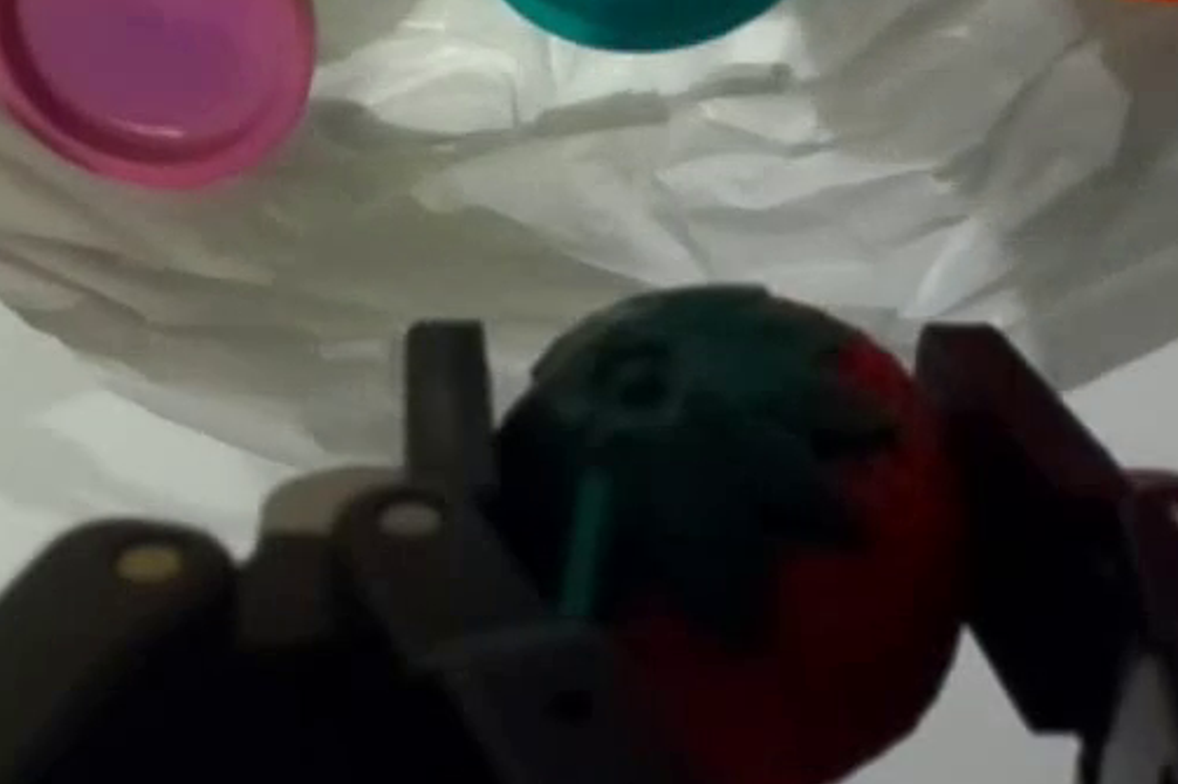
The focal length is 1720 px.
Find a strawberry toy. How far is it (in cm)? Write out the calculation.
Location: (727, 509)
Endpoints: (585, 324), (926, 706)
Span in the image = √((926 − 585)² + (706 − 324)²) = 512 px
Physical span ≈ 4.1 cm
Distance = focal length × physical span ÷ span in the image = 1720 × 4.1 ÷ 512 = 13.8 cm
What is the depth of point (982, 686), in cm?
39.5
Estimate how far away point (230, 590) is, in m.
0.118
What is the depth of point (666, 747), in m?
0.093
